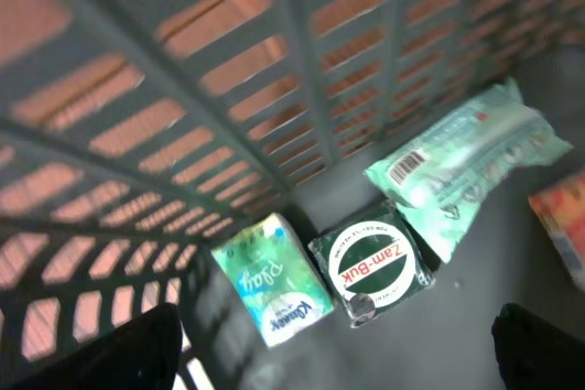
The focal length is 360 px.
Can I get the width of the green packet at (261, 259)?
About 4.8 centimetres
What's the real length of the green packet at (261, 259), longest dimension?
About 7.4 centimetres
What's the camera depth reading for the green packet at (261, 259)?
About 23.1 centimetres
